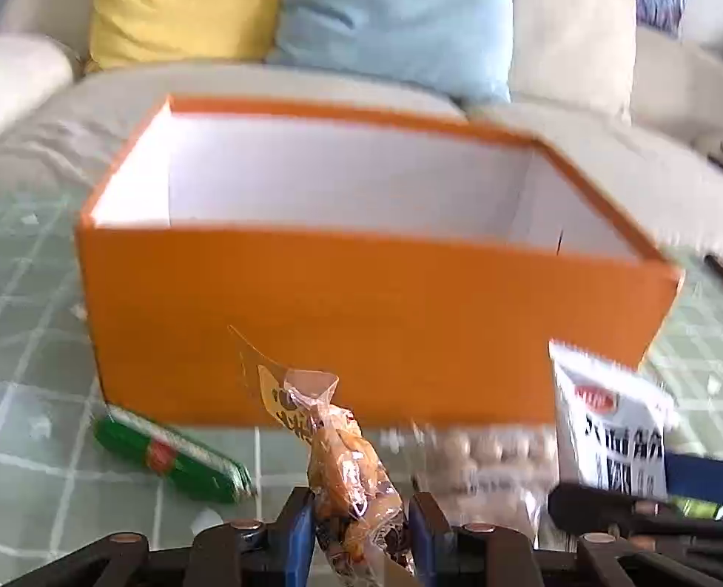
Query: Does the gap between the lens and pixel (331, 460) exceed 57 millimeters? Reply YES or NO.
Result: YES
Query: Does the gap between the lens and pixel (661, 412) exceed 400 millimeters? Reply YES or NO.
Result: NO
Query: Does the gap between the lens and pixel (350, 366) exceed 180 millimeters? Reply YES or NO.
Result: YES
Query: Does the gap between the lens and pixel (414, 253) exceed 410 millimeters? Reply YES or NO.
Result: NO
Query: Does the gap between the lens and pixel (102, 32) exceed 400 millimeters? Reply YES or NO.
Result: YES
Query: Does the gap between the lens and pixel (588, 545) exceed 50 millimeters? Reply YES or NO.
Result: YES
